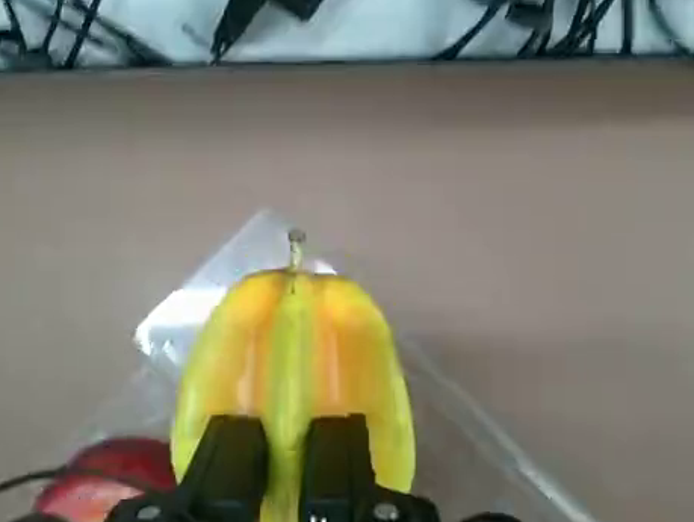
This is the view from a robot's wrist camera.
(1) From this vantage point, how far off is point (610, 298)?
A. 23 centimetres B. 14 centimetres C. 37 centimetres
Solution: C
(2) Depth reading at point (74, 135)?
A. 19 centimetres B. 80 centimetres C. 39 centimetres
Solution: C
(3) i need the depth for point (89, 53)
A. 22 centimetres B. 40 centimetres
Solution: B
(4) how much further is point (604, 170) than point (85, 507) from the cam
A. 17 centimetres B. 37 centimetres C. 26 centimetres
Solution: A
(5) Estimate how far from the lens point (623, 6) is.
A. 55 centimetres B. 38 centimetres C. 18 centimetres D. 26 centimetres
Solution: B
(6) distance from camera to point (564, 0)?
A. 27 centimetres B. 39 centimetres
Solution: B
